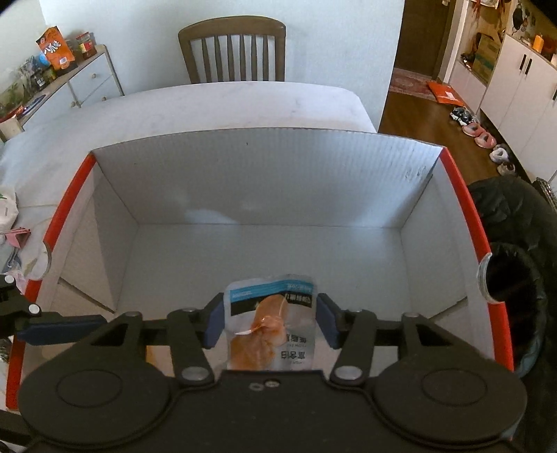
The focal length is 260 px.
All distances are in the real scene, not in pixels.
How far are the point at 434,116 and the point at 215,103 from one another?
2.094 m

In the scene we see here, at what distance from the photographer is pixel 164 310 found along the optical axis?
0.210m

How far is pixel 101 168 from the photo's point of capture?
184 mm

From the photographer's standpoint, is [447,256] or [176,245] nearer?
[447,256]

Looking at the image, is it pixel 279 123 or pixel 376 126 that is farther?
pixel 376 126

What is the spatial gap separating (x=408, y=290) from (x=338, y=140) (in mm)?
146

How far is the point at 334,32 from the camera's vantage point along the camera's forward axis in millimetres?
774

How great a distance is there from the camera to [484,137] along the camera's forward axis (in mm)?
1440

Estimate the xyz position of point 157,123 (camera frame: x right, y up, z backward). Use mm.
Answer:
(-190, 188, -367)

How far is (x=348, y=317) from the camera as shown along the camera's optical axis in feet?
0.314

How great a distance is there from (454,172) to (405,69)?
2861 mm

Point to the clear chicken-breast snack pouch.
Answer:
(272,321)

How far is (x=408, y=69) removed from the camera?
6.675 feet

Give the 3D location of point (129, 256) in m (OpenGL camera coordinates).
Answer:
(-0.148, -0.019, -0.238)

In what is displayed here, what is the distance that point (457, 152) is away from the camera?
1442 mm

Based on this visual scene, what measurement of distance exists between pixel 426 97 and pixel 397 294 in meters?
2.482

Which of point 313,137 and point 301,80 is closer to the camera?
point 313,137

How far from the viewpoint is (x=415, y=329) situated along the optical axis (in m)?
0.076
